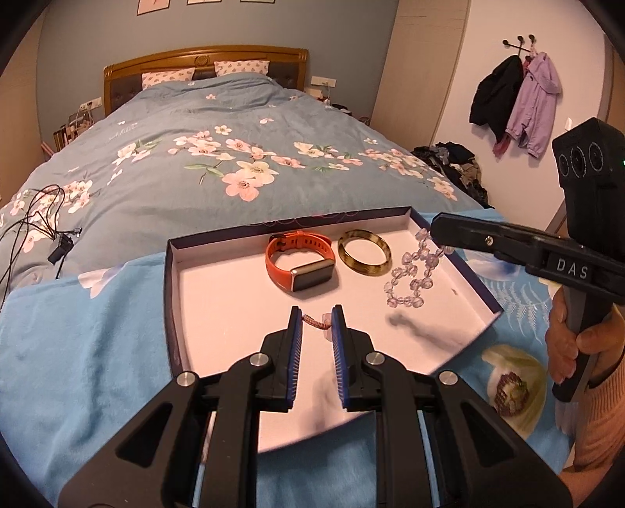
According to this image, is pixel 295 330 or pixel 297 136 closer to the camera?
pixel 295 330

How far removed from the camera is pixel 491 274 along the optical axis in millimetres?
285

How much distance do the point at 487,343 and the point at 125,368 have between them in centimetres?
34.3

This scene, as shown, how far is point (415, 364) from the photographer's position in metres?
0.179

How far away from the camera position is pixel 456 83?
4.235ft

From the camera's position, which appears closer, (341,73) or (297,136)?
(297,136)

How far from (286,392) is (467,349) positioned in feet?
0.697

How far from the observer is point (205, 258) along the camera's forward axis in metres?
0.218

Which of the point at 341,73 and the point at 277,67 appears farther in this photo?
the point at 341,73

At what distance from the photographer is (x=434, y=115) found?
1.593 meters

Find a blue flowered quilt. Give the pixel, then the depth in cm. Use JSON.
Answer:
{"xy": [219, 164], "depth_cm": 45.2}

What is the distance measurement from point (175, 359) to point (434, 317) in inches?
9.13

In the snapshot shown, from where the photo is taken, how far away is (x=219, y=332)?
17.3 cm

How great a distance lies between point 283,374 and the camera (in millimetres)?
74

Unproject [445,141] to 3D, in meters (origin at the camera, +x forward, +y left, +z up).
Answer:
(1.588, -1.049, 0.889)

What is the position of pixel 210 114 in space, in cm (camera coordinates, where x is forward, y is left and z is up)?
(84.4, 45.1, 59.1)

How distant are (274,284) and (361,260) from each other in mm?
99

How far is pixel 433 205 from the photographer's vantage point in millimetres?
579
